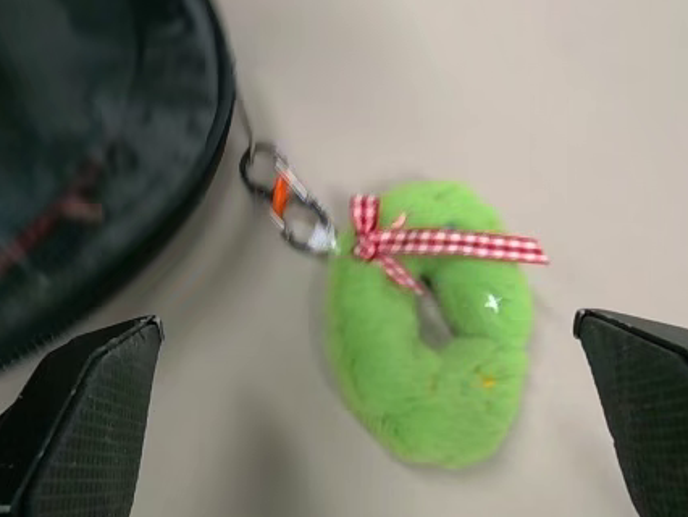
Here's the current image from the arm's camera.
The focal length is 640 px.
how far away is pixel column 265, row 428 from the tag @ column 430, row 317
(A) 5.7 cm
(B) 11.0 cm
A

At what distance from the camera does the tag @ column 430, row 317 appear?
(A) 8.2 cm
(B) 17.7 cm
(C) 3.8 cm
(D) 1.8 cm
B

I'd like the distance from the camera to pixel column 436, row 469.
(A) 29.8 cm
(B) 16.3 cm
B

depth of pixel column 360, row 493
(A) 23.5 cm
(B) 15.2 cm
B

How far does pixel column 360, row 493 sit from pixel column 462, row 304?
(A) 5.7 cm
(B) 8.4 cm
A

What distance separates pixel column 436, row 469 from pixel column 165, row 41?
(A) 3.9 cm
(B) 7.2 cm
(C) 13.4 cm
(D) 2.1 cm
C

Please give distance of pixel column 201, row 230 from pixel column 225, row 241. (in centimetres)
0.7 cm

